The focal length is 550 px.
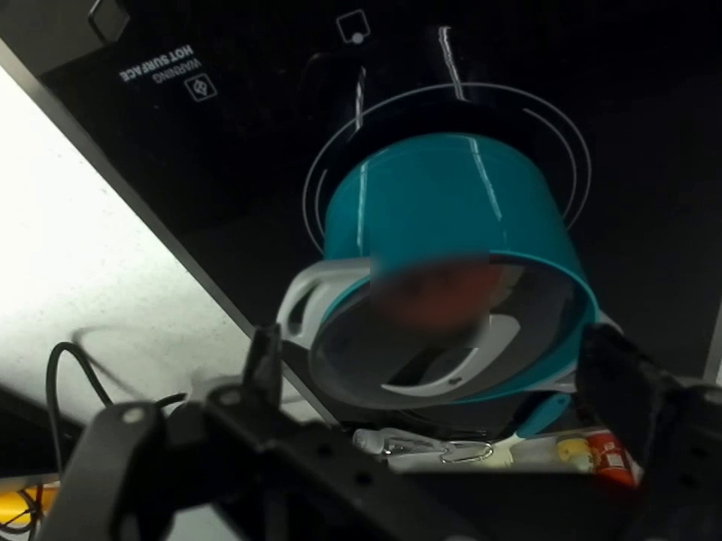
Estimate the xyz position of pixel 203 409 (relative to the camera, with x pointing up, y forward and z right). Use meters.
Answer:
(-0.029, 0.111, -0.032)

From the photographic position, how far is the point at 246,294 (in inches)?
13.62

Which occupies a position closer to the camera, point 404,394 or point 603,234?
point 404,394

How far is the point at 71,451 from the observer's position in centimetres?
48.6

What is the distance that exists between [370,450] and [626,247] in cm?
27.3

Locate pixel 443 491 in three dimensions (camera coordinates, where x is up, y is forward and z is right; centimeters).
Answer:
(-3.6, 9.1, 1.3)

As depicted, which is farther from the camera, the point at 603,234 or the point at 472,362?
the point at 603,234

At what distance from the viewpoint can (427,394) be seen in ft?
0.806

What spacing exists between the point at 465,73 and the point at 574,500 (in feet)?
0.605

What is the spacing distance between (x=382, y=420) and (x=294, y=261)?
0.734 feet

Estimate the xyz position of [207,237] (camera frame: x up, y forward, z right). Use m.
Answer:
(0.019, 0.303, -0.086)

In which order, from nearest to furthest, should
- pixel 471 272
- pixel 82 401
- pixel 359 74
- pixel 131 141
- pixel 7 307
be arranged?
pixel 471 272, pixel 359 74, pixel 131 141, pixel 7 307, pixel 82 401

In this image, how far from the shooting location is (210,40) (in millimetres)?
217

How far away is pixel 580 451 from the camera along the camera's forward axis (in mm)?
512

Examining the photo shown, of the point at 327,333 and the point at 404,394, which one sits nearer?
the point at 327,333

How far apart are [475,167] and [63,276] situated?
0.857 feet

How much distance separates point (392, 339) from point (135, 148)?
5.94 inches

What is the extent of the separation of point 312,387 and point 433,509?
1.214 feet

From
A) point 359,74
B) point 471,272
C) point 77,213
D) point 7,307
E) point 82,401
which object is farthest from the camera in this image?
point 82,401

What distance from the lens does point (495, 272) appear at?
0.682 feet

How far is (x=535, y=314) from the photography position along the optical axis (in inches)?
8.86

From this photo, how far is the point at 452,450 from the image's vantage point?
520 millimetres

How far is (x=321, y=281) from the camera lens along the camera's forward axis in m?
0.205
